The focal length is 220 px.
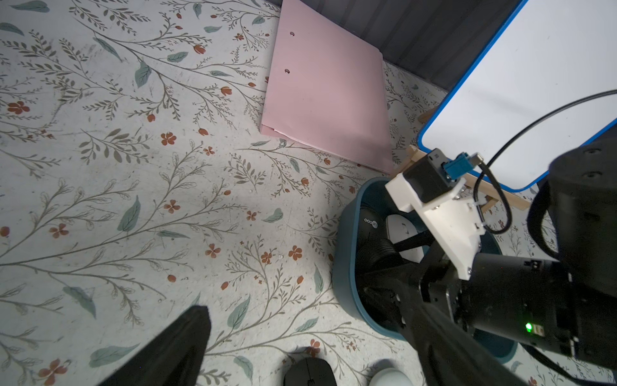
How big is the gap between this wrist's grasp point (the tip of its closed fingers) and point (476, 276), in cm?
14.7

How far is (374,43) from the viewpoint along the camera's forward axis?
510mm

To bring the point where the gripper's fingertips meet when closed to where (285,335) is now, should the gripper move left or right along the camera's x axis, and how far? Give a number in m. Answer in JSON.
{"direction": "left", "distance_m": 0.024}

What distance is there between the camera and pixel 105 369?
0.172 m

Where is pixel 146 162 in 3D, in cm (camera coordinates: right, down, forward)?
(-17.8, -3.1, 23.8)

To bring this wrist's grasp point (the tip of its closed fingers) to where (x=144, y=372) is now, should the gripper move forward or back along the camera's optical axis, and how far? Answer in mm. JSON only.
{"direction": "back", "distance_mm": 34}

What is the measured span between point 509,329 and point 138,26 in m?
0.497

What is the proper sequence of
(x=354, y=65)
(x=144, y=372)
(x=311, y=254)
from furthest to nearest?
(x=354, y=65)
(x=311, y=254)
(x=144, y=372)

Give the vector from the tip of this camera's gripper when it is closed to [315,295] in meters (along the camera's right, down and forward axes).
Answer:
(0.009, 0.063, 0.159)

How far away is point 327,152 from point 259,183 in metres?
0.116

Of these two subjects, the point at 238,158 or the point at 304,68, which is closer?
the point at 238,158

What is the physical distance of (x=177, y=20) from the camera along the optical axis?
0.320m

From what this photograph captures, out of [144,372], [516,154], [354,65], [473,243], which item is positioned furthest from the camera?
[354,65]

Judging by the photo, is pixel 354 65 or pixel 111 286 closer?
pixel 111 286

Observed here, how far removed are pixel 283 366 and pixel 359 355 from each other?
0.298ft

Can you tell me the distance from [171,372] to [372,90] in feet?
1.538

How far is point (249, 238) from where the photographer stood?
249mm

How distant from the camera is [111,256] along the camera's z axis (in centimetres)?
19.8

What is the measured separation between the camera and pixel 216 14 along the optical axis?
0.353 meters

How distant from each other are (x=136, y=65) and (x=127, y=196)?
0.165 metres

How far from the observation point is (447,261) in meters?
0.174

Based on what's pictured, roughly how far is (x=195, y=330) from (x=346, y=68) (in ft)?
1.460

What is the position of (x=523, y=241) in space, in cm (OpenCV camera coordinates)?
(44.9, 9.6, 44.8)

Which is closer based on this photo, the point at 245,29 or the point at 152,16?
the point at 152,16

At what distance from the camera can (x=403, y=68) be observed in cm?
56.0

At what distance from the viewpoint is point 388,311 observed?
0.206 m

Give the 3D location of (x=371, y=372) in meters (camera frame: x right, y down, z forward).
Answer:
(0.073, 0.193, 0.247)
